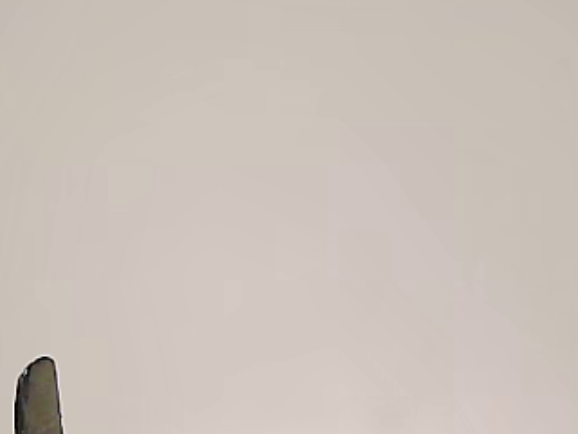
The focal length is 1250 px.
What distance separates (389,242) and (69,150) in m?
0.092

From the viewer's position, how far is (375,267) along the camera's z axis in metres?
0.312

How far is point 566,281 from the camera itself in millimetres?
303

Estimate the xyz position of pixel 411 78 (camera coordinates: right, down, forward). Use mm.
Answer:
(33, -38, 336)

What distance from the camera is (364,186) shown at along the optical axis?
1.058ft

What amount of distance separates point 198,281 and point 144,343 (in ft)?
0.068

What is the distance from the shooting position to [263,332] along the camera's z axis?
0.308m

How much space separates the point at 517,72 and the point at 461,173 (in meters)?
0.036

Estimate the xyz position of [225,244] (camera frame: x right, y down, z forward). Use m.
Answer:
(-0.016, 0.007, 0.320)

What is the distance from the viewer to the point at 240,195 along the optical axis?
0.326m

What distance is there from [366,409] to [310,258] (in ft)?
0.140

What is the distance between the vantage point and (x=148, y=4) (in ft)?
1.178

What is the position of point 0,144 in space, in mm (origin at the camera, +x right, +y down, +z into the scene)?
(-81, -21, 342)

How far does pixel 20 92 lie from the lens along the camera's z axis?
350mm

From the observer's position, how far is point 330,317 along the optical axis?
0.307 meters

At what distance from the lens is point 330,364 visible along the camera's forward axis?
302mm

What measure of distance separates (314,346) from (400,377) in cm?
2.3

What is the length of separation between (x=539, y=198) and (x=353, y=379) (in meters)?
0.067
